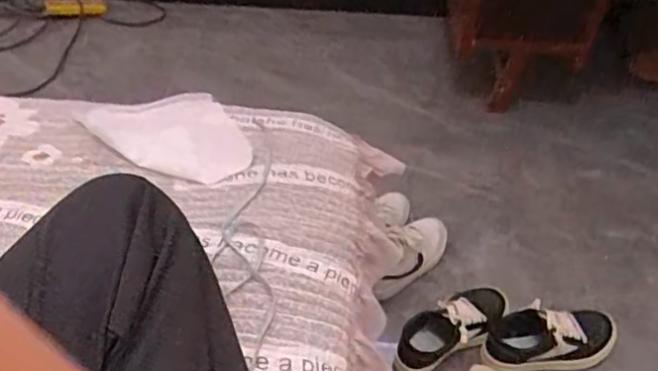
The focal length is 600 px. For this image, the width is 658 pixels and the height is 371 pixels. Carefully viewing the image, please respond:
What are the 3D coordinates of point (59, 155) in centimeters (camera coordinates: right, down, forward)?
(-32.9, -3.7, 72.7)

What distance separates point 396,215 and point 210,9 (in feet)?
3.54

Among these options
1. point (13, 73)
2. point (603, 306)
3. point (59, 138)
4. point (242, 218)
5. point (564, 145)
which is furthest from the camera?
point (13, 73)

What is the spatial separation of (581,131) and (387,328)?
0.82 metres

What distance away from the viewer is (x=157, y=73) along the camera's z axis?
6.030 feet

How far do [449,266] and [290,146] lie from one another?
59.7cm

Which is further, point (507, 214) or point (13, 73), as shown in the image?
point (13, 73)

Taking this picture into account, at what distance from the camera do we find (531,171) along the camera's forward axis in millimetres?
1459

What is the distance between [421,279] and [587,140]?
62.4 cm

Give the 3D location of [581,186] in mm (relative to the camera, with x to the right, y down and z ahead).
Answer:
(597, 4, 1419)

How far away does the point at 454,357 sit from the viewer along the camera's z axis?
1037 mm

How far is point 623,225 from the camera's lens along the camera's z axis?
4.394 feet

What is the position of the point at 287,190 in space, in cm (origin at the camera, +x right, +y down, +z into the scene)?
(-4.9, 0.7, 71.0)

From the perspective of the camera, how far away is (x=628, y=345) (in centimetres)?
108.5

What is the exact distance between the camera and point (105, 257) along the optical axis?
0.45 m

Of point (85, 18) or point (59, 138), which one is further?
point (85, 18)

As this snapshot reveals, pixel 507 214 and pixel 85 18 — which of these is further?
pixel 85 18

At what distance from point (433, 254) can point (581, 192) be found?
0.45 m

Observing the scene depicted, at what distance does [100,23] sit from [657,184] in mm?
1545

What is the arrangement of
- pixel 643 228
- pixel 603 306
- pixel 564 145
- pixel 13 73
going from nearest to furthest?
1. pixel 603 306
2. pixel 643 228
3. pixel 564 145
4. pixel 13 73

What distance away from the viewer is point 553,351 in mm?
1018

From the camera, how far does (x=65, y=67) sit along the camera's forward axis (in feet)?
5.70

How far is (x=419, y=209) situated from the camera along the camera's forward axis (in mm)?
1467
